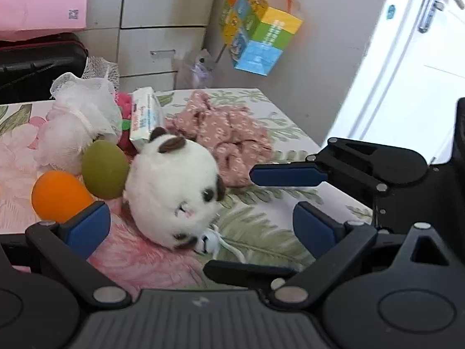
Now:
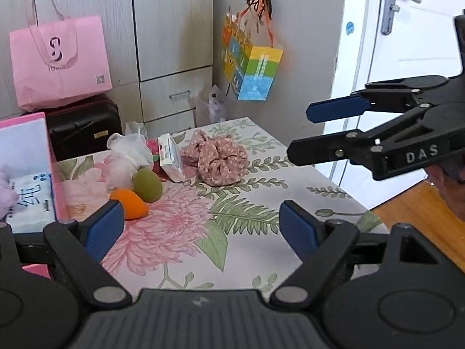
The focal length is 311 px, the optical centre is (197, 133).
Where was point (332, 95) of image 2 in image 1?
[353, 87]
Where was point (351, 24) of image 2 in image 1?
[393, 8]
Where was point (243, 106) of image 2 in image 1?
[236, 78]
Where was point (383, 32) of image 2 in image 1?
[419, 29]
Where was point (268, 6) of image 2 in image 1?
out of view
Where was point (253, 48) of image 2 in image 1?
[268, 10]
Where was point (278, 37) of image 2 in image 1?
[298, 6]
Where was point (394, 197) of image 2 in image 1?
hidden
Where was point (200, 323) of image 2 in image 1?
on the gripper
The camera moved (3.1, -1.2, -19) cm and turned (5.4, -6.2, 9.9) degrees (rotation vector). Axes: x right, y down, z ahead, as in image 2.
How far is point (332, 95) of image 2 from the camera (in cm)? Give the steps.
Same point in image 1: (353, 87)
Lens distortion: too large to triangulate
Estimated depth ≈ 79.7 cm
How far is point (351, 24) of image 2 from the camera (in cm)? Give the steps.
Same point in image 1: (393, 8)
Lens distortion: too large to triangulate
Estimated depth ≈ 70.3 cm
